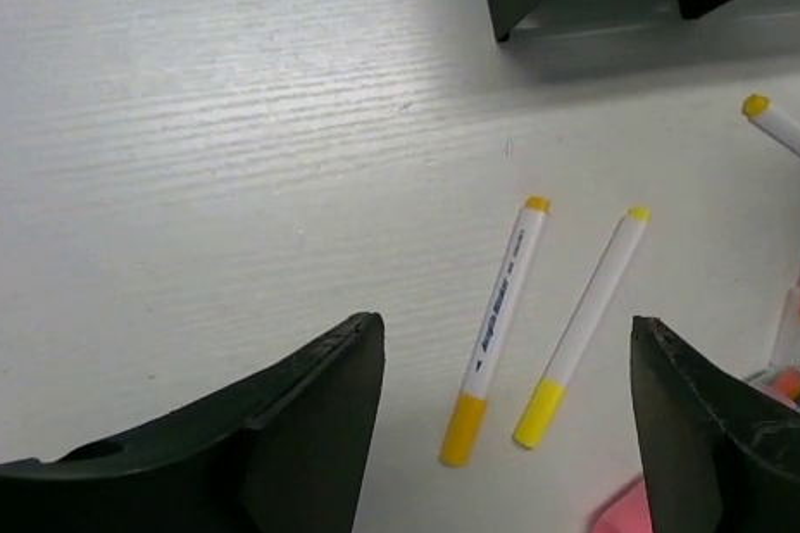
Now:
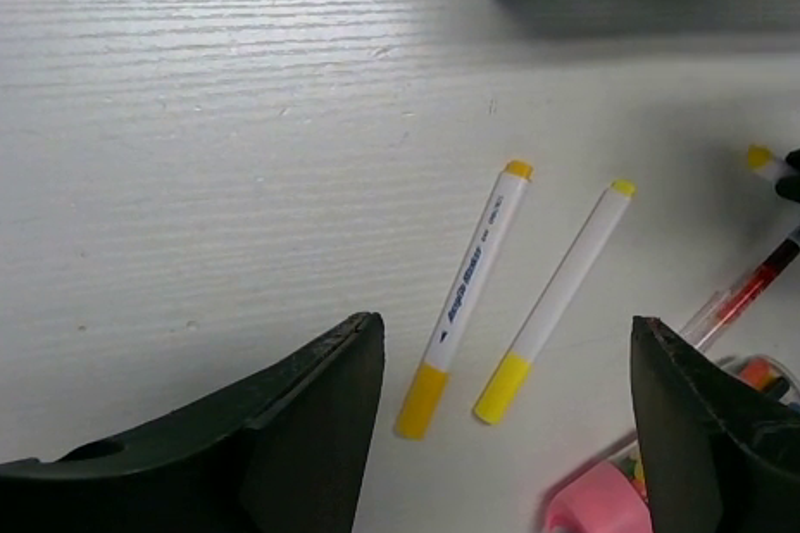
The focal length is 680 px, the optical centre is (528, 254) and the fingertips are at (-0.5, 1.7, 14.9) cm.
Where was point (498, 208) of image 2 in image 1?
[520, 241]
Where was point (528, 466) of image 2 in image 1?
[572, 489]
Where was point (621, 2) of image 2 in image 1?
[622, 43]
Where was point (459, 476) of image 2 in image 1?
[505, 502]
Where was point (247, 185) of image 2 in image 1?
[290, 237]
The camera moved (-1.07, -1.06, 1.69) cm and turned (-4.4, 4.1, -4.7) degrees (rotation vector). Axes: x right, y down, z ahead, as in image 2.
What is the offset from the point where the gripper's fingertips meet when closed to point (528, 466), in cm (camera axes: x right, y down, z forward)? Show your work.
In image 1: (572, 489)
Lens distortion: small
Without the rotation = (572, 489) rotated by (4.4, -4.1, 4.7) degrees = (506, 433)
Shift in y = 433 - 466 = -33 px
Pixels from centre = 433 - 254 = 179 px
Depth = (focal length * move down - pixels from centre * move ahead) / shift = (680 * (-1.06) - 179 * 1.69) / (-33) = (-720.8 - 302.51) / (-33) = -1023.31 / (-33) = 31.0 cm
Right of the camera = (x - centre x) * depth / focal length = (528 - 528) * 31.0 / 680 = 0.0 cm
Down from the camera = (y - centre y) * depth / focal length = (466 - 254) * 31.0 / 680 = 9.7 cm
From the fingertips = (right, down, depth) - fingertips = (0.0, 9.7, 31.0) - (-0.5, 1.7, 14.9) = (0.5, 8.0, 16.1) cm
Is that point where the fingertips would close? no
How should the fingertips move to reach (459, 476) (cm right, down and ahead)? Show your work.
In image 1: (505, 502)
Lens distortion: small
Without the rotation = (505, 502) rotated by (4.4, -4.1, 4.7) degrees = (439, 441)
Shift in y = 441 - 476 = -35 px
Pixels from centre = 441 - 254 = 187 px
Depth = (focal length * move down - pixels from centre * move ahead) / shift = (680 * (-1.06) - 187 * 1.69) / (-35) = (-720.8 - 316.03) / (-35) = -1036.83 / (-35) = 29.6 cm
Right of the camera = (x - centre x) * depth / focal length = (459 - 528) * 29.6 / 680 = -3.0 cm
Down from the camera = (y - centre y) * depth / focal length = (476 - 254) * 29.6 / 680 = 9.7 cm
From the fingertips = (right, down, depth) - fingertips = (-3.0, 9.7, 29.6) - (-0.5, 1.7, 14.9) = (-2.5, 8.0, 14.7) cm
Is that point where the fingertips would close? no
